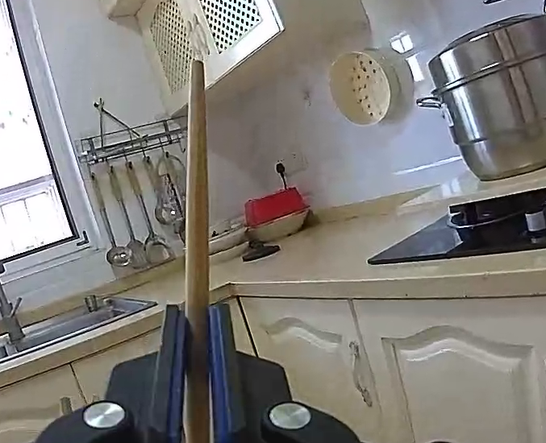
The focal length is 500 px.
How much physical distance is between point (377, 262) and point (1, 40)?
1.56m

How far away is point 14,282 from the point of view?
4.681 feet

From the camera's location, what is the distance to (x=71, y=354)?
99.0 cm

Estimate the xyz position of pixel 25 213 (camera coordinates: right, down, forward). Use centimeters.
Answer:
(-86.9, -2.2, 160.0)

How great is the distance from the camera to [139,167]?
5.790 ft

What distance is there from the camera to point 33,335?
127.0 cm

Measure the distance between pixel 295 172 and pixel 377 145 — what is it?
1.477 ft

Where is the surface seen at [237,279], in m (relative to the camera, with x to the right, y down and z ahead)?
(-0.089, 0.150, 1.268)

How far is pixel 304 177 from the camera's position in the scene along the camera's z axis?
1911 mm

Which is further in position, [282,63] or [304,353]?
[282,63]

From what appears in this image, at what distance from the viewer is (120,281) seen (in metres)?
1.67

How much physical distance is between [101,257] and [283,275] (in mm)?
797

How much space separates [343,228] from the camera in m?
1.58

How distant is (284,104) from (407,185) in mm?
601

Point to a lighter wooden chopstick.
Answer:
[195, 196]

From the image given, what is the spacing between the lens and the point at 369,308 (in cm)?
89.5

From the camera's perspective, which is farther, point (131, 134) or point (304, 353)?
point (131, 134)

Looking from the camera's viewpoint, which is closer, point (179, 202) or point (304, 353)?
point (304, 353)
